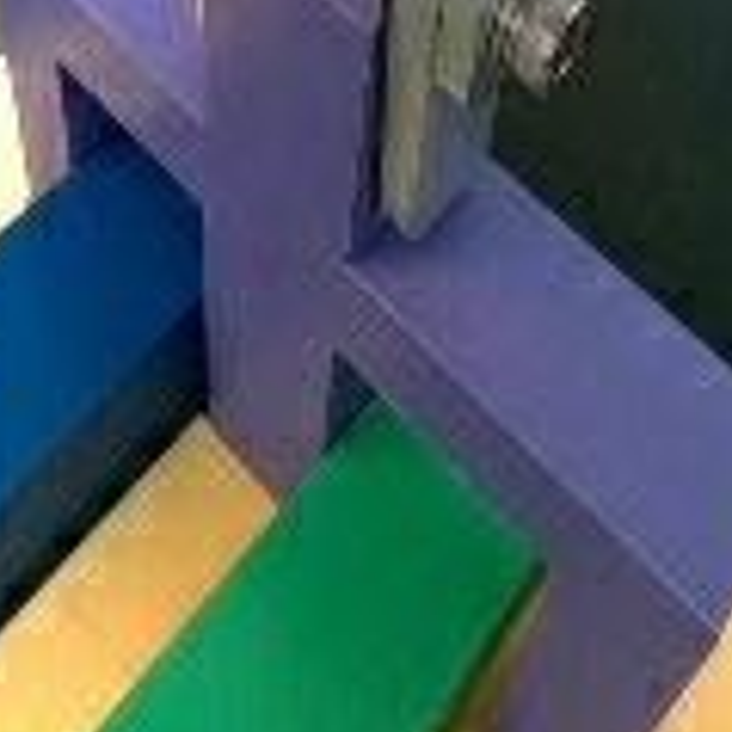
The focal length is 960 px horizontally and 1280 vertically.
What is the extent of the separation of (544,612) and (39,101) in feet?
0.416

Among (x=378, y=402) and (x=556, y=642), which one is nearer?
(x=556, y=642)

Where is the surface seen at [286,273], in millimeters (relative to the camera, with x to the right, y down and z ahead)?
(-13, -11, 155)

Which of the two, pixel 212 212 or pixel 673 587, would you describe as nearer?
pixel 673 587

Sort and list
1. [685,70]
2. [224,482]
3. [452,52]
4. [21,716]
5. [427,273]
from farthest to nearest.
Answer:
[685,70]
[224,482]
[21,716]
[427,273]
[452,52]

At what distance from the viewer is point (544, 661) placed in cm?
15.5

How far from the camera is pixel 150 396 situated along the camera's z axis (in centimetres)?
19.1

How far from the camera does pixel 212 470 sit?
7.89 inches

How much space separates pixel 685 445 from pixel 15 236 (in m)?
0.128

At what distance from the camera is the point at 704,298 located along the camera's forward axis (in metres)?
0.291

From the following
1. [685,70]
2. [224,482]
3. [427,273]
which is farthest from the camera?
[685,70]

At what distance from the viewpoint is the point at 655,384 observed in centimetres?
13.9

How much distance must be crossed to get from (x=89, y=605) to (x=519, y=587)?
3.21 inches

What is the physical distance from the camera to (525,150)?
31.2 centimetres

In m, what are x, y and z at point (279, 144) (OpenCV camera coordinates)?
(-0.013, -0.024, 0.139)

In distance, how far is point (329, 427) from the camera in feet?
0.563

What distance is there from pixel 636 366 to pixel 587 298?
0.41 inches

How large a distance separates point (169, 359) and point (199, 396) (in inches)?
0.85

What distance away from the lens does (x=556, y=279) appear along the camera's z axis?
14.6cm

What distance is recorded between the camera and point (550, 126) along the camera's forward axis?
0.303m

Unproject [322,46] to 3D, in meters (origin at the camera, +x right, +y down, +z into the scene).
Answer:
(-0.006, -0.031, 0.122)

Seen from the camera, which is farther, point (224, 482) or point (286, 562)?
point (224, 482)
